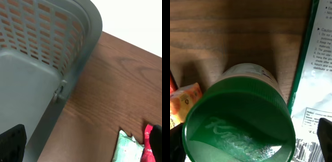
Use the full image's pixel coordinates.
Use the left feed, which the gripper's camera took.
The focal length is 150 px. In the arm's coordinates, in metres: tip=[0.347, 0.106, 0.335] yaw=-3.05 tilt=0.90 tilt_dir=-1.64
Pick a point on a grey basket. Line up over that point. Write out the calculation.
Grey basket: pixel (90, 26)
Going straight down, the gripper lands at: (59, 143)
Offset right in the image ≈ 0.019 m
Offset up in the image ≈ 0.160 m
Image right, in the arm's axes = (cos(yaw), sin(yaw)) = (cos(-3.05), sin(-3.05)) = (-0.996, -0.091)
Image up, in the arm's axes = (-sin(yaw), cos(yaw)) = (0.091, -0.996)
Move = offset right · image right + offset up · image up = 0.019 · (-0.996, -0.091) + 0.160 · (0.091, -0.996) = (-0.004, -0.161) m
Goal = tip + move = (0.347, 0.106) + (-0.004, -0.161) = (0.343, -0.055) m
Length of the move = √((-0.004)² + (-0.161)²) = 0.161 m
Lined up before the move (within 0.02 m)? 0.161 ≥ 0.02, so no
